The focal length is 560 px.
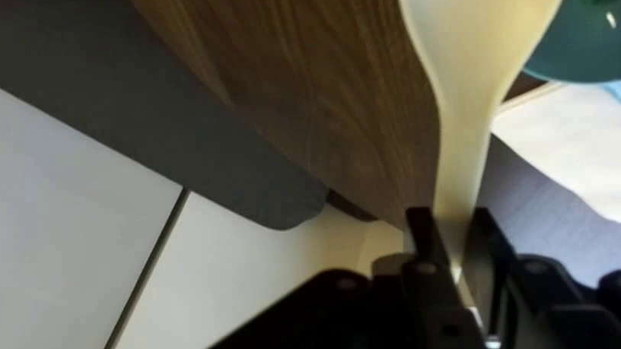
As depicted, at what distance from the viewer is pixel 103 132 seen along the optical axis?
144.1 cm

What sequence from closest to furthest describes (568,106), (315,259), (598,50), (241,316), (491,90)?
(491,90) → (598,50) → (568,106) → (241,316) → (315,259)

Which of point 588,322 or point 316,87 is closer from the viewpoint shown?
point 588,322

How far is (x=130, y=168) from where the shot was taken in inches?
62.11

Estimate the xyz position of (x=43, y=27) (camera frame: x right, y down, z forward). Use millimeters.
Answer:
(-565, -312, 1234)

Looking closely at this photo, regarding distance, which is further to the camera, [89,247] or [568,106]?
[89,247]

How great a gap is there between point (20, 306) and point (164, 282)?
1.139ft

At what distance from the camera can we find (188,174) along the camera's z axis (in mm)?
1497

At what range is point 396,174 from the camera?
38.7 centimetres

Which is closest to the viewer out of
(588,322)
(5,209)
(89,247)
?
(588,322)

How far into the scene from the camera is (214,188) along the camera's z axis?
5.017ft

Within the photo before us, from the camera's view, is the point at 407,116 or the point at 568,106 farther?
the point at 407,116

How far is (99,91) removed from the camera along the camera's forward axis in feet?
4.32

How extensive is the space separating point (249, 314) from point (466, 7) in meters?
1.60

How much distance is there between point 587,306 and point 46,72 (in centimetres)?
138.5

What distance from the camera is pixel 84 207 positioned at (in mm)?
1493

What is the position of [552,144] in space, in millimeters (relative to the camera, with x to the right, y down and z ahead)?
(128, -16, 289)

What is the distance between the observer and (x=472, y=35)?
13.4 centimetres

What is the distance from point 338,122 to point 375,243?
1.56 metres

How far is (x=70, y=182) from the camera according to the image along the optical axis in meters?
1.49

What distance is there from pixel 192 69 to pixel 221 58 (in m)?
0.03

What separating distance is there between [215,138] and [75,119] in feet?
1.14

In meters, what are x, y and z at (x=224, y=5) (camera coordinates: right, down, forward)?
(-0.044, -0.087, 0.292)
